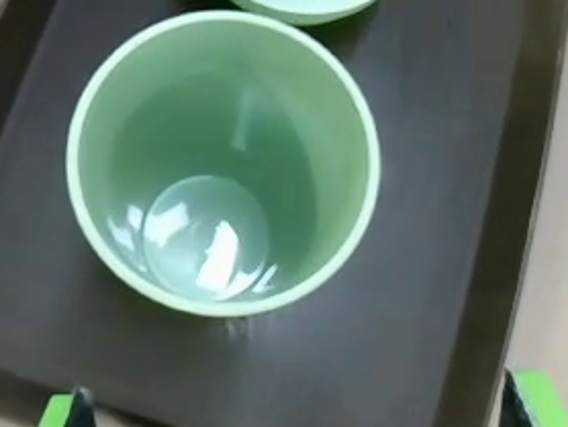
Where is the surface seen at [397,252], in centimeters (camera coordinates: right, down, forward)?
(5.7, 2.0, 37.1)

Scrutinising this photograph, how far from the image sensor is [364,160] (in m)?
0.21

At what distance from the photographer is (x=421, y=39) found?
39.5 cm

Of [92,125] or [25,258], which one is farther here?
[25,258]

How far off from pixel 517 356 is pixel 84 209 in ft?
0.86

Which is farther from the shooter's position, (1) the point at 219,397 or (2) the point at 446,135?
(2) the point at 446,135

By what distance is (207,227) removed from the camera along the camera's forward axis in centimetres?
35.5

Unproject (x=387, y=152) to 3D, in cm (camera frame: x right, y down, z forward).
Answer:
(5.3, -3.1, 38.0)

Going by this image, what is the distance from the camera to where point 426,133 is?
385 mm

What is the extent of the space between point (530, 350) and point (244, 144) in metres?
0.19

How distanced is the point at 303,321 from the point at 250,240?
1.86 inches

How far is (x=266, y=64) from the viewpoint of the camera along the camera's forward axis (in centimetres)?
23.1

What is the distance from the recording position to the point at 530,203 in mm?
359

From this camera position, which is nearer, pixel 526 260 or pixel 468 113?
pixel 526 260

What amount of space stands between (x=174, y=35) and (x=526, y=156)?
0.23 m

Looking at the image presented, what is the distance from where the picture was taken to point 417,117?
0.39 m

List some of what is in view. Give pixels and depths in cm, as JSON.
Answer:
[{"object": "green cup", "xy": [223, 164], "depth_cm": 34.1}]

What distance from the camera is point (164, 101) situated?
25.3cm
